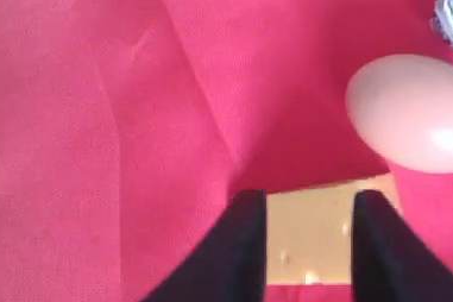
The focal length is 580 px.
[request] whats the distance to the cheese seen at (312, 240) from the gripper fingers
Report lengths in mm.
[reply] Approximately 95 mm.
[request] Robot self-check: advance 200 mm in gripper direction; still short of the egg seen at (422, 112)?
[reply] No.
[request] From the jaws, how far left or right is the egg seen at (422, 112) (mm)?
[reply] Right: 42 mm.
